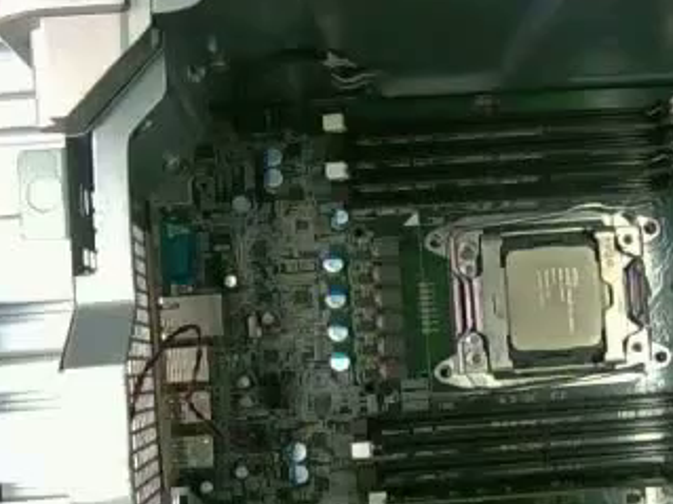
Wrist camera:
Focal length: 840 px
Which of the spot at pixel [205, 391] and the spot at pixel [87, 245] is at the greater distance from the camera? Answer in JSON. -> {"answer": "spot at pixel [205, 391]"}
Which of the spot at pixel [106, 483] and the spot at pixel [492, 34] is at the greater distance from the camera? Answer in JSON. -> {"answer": "spot at pixel [492, 34]"}
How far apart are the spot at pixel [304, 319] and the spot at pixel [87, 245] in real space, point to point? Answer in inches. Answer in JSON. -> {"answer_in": 6}
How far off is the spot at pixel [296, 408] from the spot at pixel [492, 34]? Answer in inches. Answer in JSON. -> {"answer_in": 7}
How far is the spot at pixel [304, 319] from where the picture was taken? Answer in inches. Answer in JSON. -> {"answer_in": 14}
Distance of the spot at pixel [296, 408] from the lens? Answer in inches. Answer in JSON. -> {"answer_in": 14}
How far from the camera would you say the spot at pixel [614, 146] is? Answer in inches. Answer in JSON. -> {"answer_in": 14}
